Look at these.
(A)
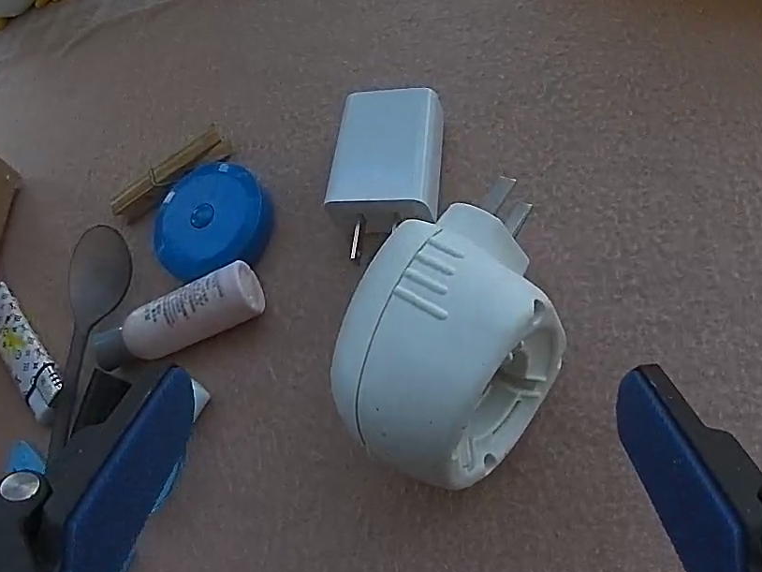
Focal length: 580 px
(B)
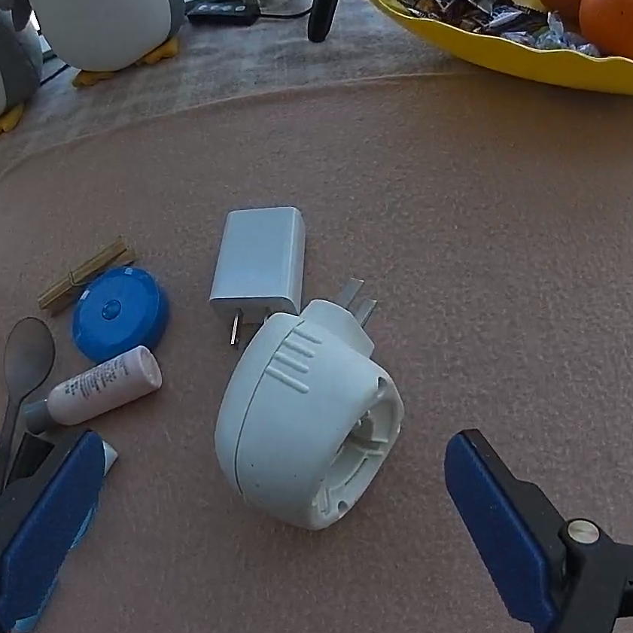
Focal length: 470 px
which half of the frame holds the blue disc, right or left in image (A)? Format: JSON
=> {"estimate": "left"}
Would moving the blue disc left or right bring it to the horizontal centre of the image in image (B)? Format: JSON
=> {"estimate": "right"}
